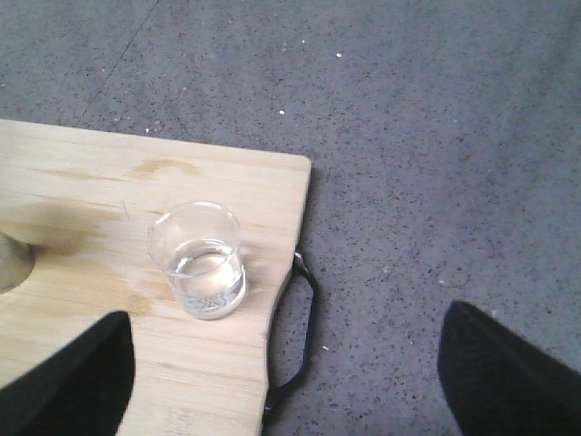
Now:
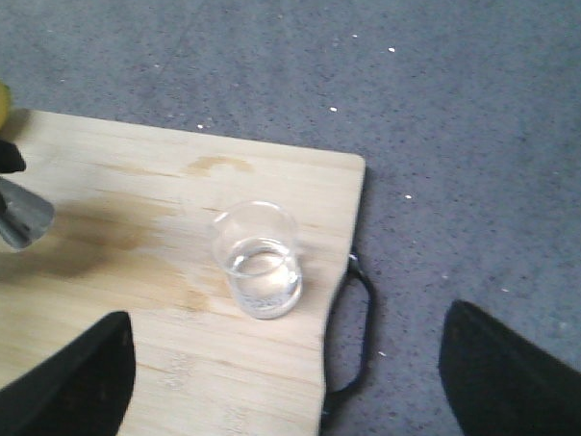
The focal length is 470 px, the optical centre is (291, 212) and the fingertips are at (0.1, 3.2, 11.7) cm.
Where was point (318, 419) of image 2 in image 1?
[261, 415]
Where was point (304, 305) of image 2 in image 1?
[248, 304]
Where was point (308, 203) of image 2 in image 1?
[254, 204]
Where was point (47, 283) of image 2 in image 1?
out of view
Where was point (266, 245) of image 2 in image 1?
[211, 246]
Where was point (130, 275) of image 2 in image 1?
[70, 282]
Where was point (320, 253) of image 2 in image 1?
[265, 252]
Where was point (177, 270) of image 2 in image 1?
[119, 275]
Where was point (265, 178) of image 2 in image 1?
[212, 180]
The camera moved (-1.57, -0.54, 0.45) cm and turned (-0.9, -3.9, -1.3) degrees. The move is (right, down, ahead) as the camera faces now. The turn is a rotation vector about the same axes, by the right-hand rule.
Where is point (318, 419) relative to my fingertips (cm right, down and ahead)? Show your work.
Match in image 1: (261, 415)
Lens distortion: small
Corrected for the turn = (261, 415) rotated by (0.9, 3.9, 1.3) degrees = (289, 405)
Shift in x = 289 − 318 = -29 px
Pixels from centre = 289 − 291 = -2 px
Depth = (focal length × move right − pixels from centre × move ahead) / shift = (470 × (-1.57) − (-2) × 0.45) / (-29) = (-737.9 − (-0.9)) / (-29) = -737 / (-29) = 25.4 cm
Right of the camera = (x − centre x) × depth / focal length = (318 − 291) × 25.4 / 470 = 1.5 cm
Down from the camera = (y − centre y) × depth / focal length = (419 − 212) × 25.4 / 470 = 11.2 cm
From the fingertips = (right, down, depth) − fingertips = (1.5, 11.2, 25.4) − (0.1, 3.2, 11.7) = (1.4, 8.0, 13.7) cm
Would closing now pinch that exact spot? no
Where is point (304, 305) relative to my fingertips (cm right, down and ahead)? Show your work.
Match in image 1: (248, 304)
Lens distortion: small
Corrected for the turn = (248, 304) rotated by (0.9, 3.9, 1.3) degrees = (278, 295)
Shift in x = 278 − 304 = -26 px
Pixels from centre = 278 − 291 = -13 px
Depth = (focal length × move right − pixels from centre × move ahead) / shift = (470 × (-1.57) − (-13) × 0.45) / (-26) = (-737.9 − (-5.85)) / (-26) = -732.05 / (-26) = 28.2 cm
Right of the camera = (x − centre x) × depth / focal length = (304 − 291) × 28.2 / 470 = 0.8 cm
Down from the camera = (y − centre y) × depth / focal length = (305 − 212) × 28.2 / 470 = 5.6 cm
From the fingertips = (right, down, depth) − fingertips = (0.8, 5.6, 28.2) − (0.1, 3.2, 11.7) = (0.7, 2.4, 16.5) cm
Would closing now pinch that exact spot? no
